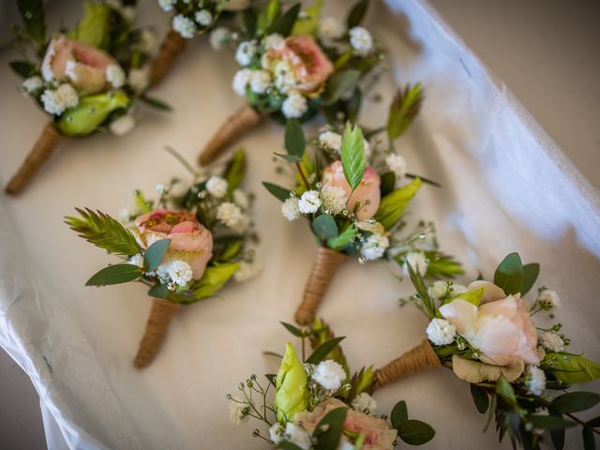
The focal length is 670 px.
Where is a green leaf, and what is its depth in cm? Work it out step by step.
Position in the image: (104, 232)
Endpoints: (67, 217), (141, 250)
Size in pixels = √((141 - 67)² + (250 - 217)²) = 81 px
Real size ≈ 4.1 cm
Depth = focal length · real size / size in pixels = 670 · 4.1 / 81 = 33.9 cm
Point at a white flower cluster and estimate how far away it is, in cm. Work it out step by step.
Position in the image: (59, 98)
Endpoints: (43, 104), (76, 93)
Size in pixels = √((76 - 43)² + (104 - 93)²) = 35 px
Real size ≈ 2.0 cm
Depth = focal length · real size / size in pixels = 670 · 2.0 / 35 = 38.3 cm
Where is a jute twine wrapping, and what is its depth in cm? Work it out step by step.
Position in the image: (318, 283)
Endpoints: (300, 323), (333, 250)
Size in pixels = √((333 - 300)² + (323 - 250)²) = 80 px
Real size ≈ 4.7 cm
Depth = focal length · real size / size in pixels = 670 · 4.7 / 80 = 39.4 cm
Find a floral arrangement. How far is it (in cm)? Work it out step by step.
Position in the image: (358, 201)
Endpoints: (349, 126), (364, 261)
Size in pixels = √((364 - 349)² + (261 - 126)²) = 136 px
Real size ≈ 7.5 cm
Depth = focal length · real size / size in pixels = 670 · 7.5 / 136 = 36.9 cm
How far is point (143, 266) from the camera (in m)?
0.343
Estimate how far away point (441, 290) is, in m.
0.362
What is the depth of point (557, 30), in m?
0.436
